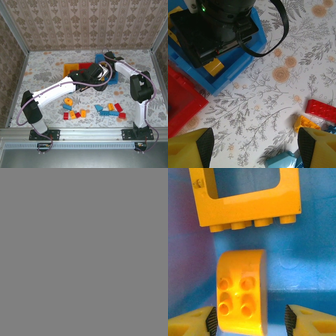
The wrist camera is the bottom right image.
**How far laterally do the gripper fingers have to travel to be aligned with the yellow brick at [241, 291] (cm)?**
0.6 to the left

**What is the remaining forward travel for the fingers to reach the yellow brick at [241, 291] (cm)? Number only.**
2.1

**hmm, the blue bin at [332, 253]... left of my hand or right?**
right

**how far ahead of the gripper tips is the blue bin at [332, 253] along its axis
Give it in cm. Number only.**
3.4

